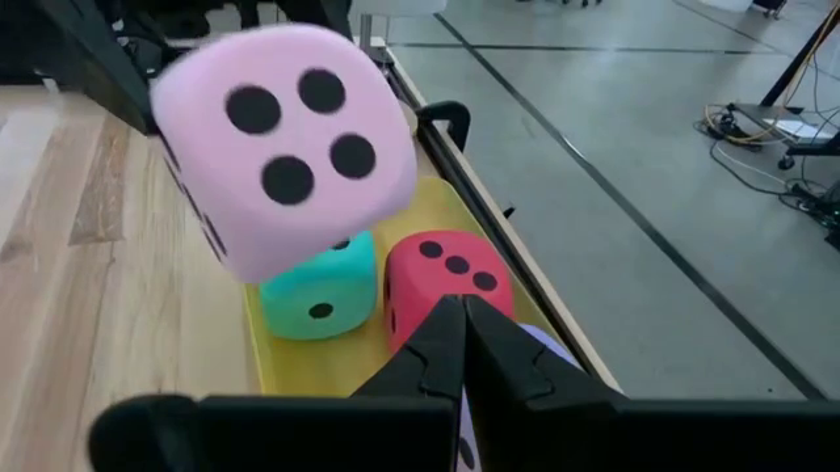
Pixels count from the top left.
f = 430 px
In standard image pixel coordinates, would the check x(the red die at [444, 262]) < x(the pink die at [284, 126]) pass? no
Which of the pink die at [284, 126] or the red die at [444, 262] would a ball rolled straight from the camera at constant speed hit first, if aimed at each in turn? the pink die
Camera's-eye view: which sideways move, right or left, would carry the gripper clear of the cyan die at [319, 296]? right
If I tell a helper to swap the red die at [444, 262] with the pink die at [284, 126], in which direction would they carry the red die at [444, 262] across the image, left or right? left
